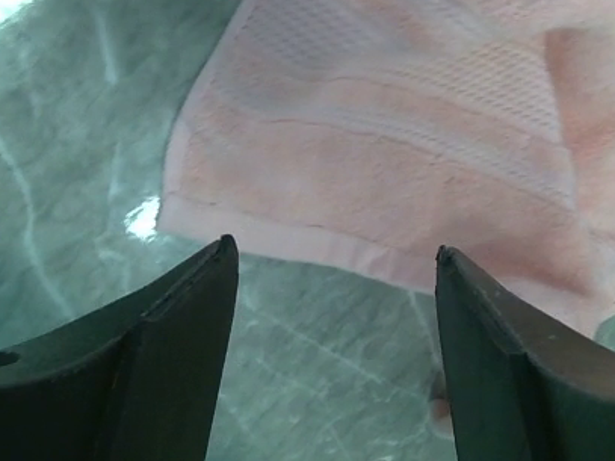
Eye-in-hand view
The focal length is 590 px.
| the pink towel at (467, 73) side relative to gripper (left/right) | Right |
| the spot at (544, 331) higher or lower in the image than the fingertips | Lower |
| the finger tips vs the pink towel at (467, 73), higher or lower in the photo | Lower |
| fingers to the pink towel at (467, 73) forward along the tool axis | 10.0 cm |
